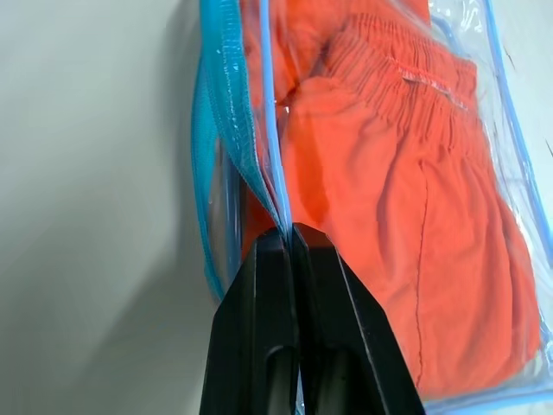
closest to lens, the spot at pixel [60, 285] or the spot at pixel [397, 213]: spot at pixel [60, 285]
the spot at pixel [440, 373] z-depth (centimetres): 12
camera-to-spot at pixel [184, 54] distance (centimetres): 15
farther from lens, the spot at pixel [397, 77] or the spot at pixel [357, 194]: spot at pixel [397, 77]
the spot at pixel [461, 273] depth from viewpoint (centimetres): 14
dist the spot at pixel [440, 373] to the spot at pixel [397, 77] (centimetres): 12
